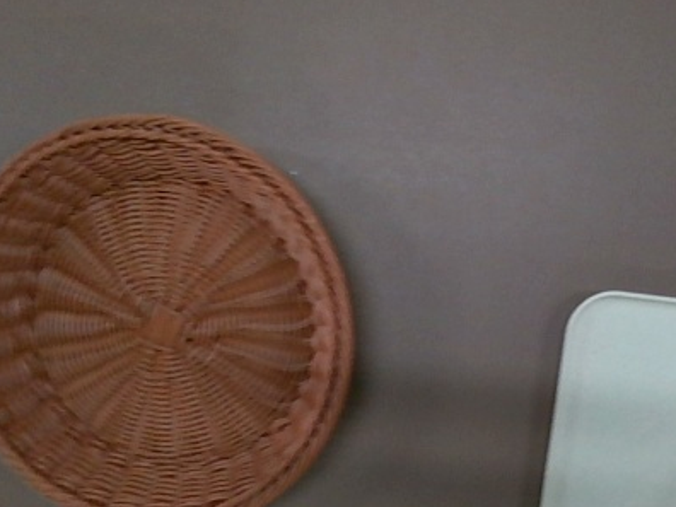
Input: What's the z-distance of the basket from the camera? I need it in centimetres. Digits only.
Output: 49.4
Input: What's the depth of the tray in this frame? I need it in centimetres. Digits only.
Output: 49.5
Input: I'm wondering whether the basket is less wide than 10cm. Yes or no?
Output: No
